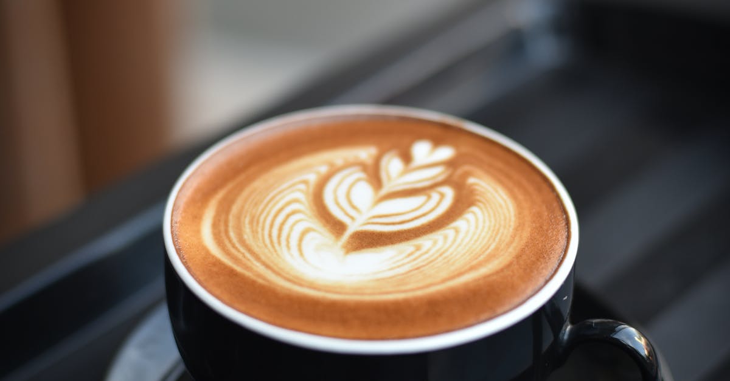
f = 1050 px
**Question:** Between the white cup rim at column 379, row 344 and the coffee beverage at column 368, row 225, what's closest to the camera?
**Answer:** the white cup rim

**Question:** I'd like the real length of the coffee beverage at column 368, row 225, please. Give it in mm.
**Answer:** 98 mm

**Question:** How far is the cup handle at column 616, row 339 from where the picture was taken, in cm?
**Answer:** 24.2 cm

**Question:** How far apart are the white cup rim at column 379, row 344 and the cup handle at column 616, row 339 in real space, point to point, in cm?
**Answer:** 5.9 cm

